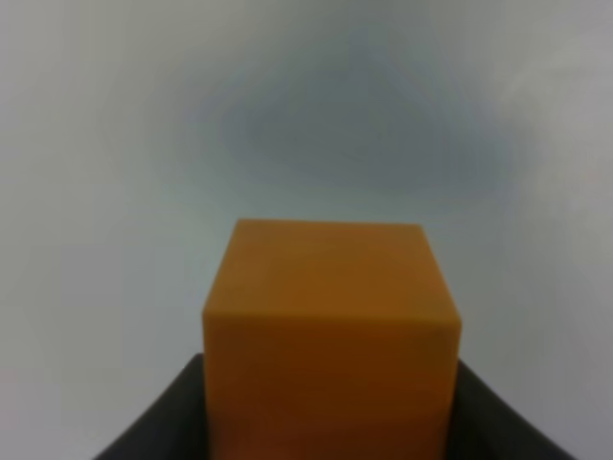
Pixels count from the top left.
Q: Which has the lower depth value, the spot at pixel (48, 294) or the spot at pixel (258, 177)?
A: Pretty sure it's the spot at pixel (258, 177).
Q: How far away from the viewer does the spot at pixel (265, 24) sit?
A: It's roughly 21.9 centimetres from the lens.
Q: Checking: how far is the spot at pixel (184, 40) from my camera right now?
A: Somewhere near 22.6 centimetres.
Q: If you measured straight from the spot at pixel (258, 177) to the spot at pixel (265, 24) with a ruler, what would you get?
A: Just about 5.9 centimetres.
